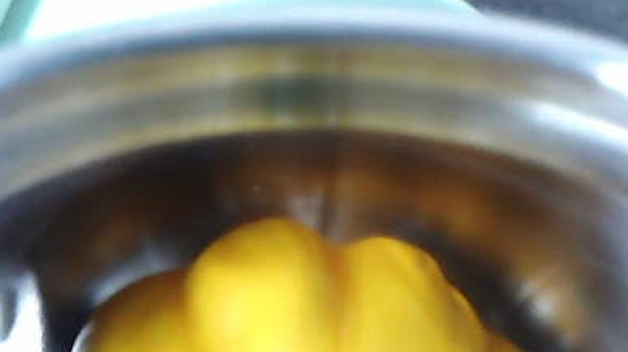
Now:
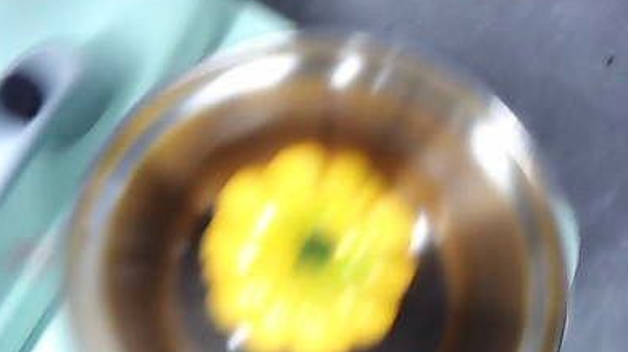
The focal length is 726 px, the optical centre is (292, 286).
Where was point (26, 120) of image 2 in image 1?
out of view
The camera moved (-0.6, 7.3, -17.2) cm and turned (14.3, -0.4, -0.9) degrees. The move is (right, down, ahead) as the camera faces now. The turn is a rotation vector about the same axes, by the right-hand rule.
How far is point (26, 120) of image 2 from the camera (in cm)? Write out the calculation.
Match in image 1: out of view, so can't triangulate
Depth ≈ 23.5 cm
